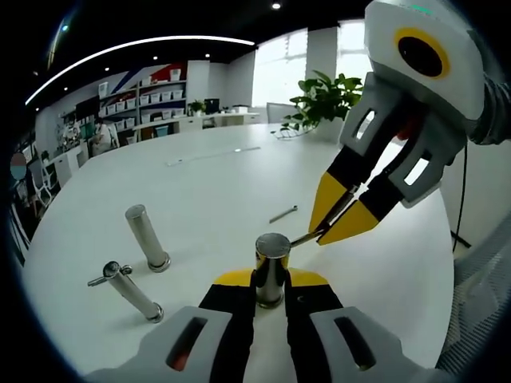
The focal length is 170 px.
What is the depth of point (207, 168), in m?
0.355
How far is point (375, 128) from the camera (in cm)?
8.5
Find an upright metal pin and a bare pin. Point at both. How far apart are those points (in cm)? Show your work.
Upright metal pin: at (271, 254), depth ≈ 8.7 cm
Bare pin: at (148, 238), depth ≈ 11.3 cm
Offset across the image ≈ 10.2 cm
Depth offset = 11.3 − 8.7 = 2.6 cm
Straight-line distance = √(offset across the image² + depth offset²) = √(10.2² + 2.6²) = 10.5 cm
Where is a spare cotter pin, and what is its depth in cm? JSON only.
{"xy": [283, 214], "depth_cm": 22.3}
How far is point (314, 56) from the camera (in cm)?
217.5
